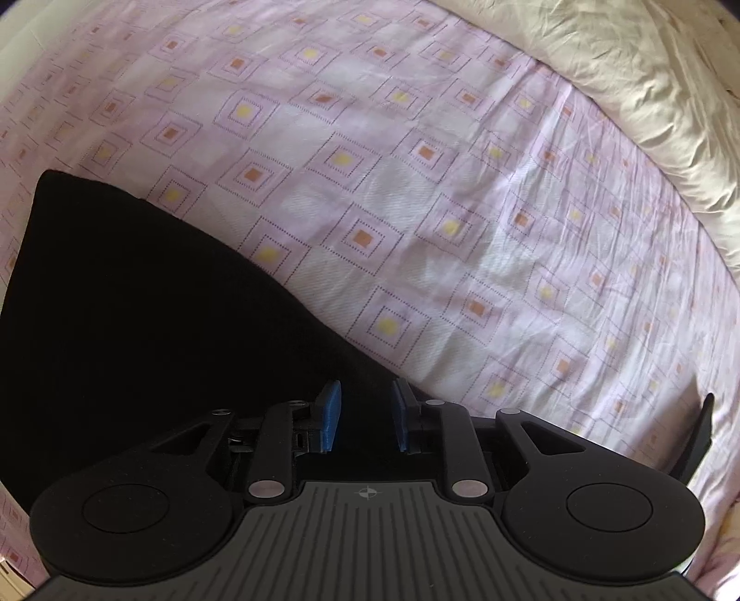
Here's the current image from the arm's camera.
Q: Distance of the spot at column 131, row 399 from the lens (metres)? Reply in plain English.
A: The depth is 0.161 meters.
Q: Now determine: the spot at column 204, row 429 or the spot at column 385, row 90, which is farther from the camera? Reply in plain English.
A: Farther: the spot at column 385, row 90
Q: Depth estimate for the spot at column 434, row 162, please. (Unit: metres) Reply in plain English.
A: Estimated at 0.216 meters.
Q: Next, the distance between the spot at column 79, row 257 and the spot at column 131, row 399. (Unit: metres) Reply in plain English.
A: Around 0.097 meters.
